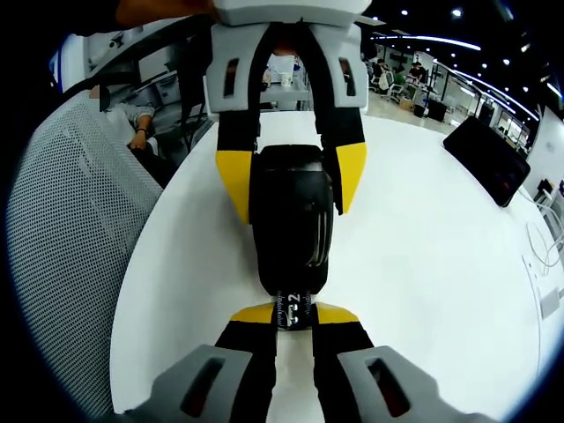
<question>Say the depth of the case at column 293, row 212.</question>
<answer>Approx. 8.8 centimeters.</answer>
<question>Find the depth of the point at column 402, row 235.</question>
<answer>Approx. 16.1 centimeters.</answer>
<question>How far is the case at column 293, row 212 away from the point at column 365, row 280?</question>
<answer>Approx. 9.1 centimeters.</answer>
<question>How far is the point at column 343, row 166 from me, looking through this camera?</question>
<answer>Approx. 10.5 centimeters.</answer>
